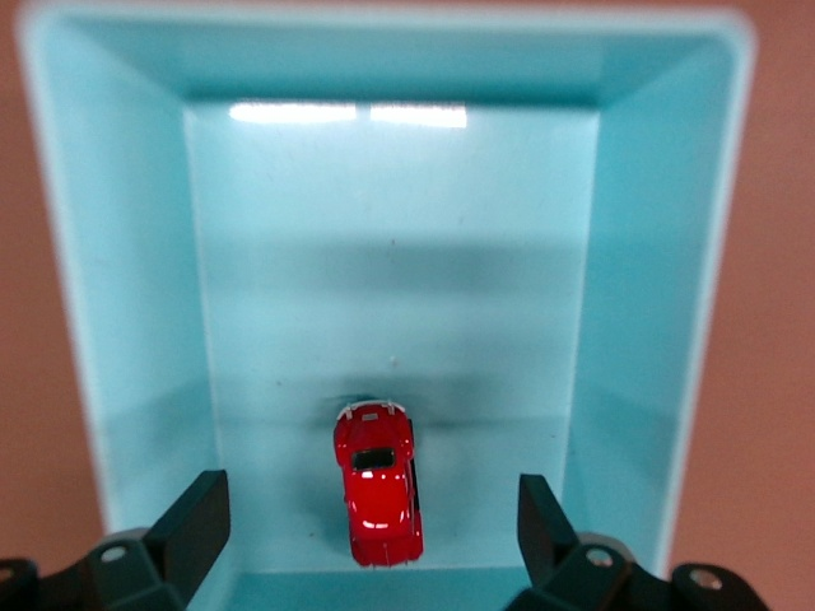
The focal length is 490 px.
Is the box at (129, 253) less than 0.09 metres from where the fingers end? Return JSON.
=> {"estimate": false}
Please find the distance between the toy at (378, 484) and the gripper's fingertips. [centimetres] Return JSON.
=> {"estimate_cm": 10.8}
